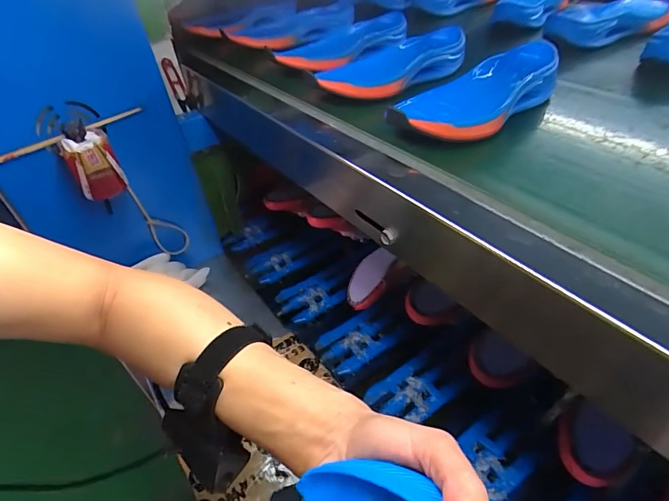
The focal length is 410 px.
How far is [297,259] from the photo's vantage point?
0.914 m

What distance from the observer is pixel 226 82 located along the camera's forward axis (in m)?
0.630

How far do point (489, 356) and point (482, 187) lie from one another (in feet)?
0.965

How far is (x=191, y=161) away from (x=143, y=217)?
0.134 m

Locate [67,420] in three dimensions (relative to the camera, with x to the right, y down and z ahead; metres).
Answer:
(-0.837, 0.534, 1.279)

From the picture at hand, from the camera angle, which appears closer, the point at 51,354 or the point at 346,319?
the point at 346,319

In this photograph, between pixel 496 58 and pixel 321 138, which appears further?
pixel 496 58

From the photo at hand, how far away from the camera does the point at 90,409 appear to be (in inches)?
51.67

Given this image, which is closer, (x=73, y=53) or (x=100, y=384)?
(x=73, y=53)

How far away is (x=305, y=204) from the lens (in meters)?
0.916

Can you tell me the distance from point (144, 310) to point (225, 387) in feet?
0.289

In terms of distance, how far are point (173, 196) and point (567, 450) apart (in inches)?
30.69

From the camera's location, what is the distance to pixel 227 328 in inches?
11.81

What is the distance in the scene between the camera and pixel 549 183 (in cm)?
35.3

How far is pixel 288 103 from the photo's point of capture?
0.538m

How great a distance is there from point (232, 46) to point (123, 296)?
55.8 cm

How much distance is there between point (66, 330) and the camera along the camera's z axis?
27.8 cm

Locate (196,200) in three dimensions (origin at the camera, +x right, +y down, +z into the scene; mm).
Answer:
(-285, -103, 842)

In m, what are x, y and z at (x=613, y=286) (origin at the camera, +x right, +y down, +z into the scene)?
(0.177, 0.023, 0.259)

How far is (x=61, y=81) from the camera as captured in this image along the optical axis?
702 millimetres

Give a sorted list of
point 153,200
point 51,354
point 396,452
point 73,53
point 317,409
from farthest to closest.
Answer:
point 51,354
point 153,200
point 73,53
point 317,409
point 396,452

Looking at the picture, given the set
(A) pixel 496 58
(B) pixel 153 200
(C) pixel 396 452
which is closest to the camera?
(C) pixel 396 452

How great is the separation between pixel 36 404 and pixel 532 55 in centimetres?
161.0
